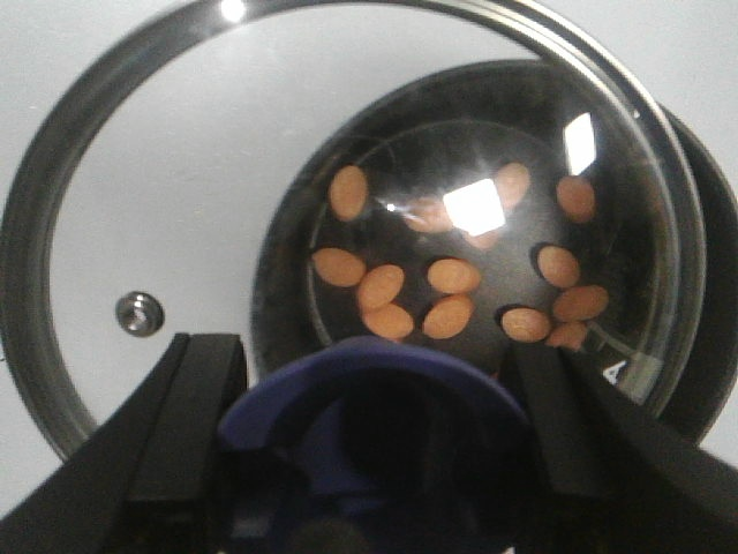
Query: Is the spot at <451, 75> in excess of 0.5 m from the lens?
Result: no
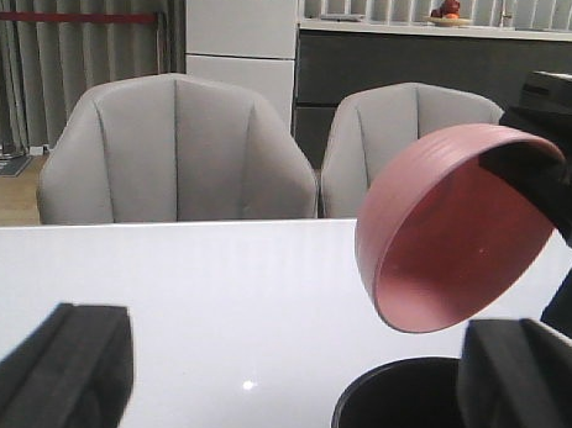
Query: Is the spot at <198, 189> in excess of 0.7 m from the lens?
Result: yes
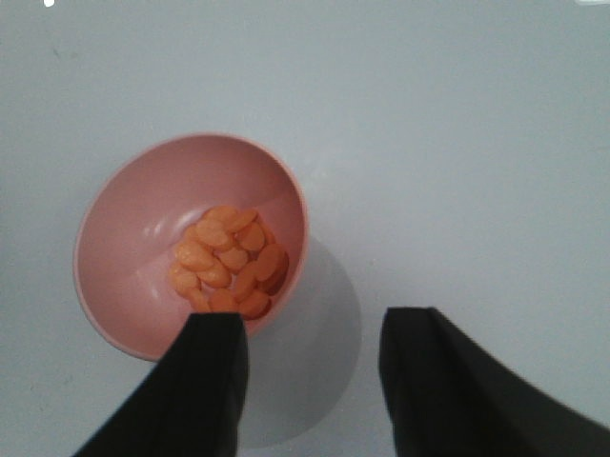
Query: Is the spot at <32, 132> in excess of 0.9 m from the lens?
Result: no
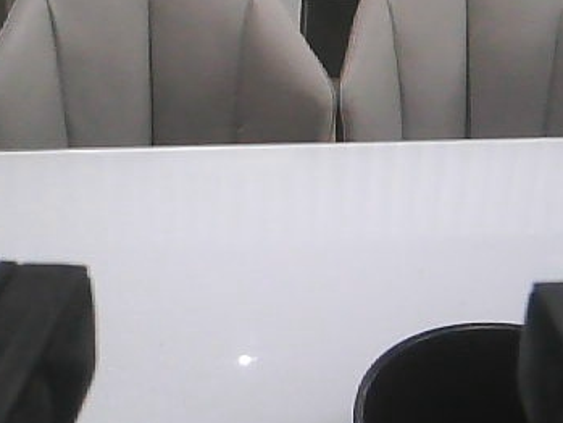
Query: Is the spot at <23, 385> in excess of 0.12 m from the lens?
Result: no
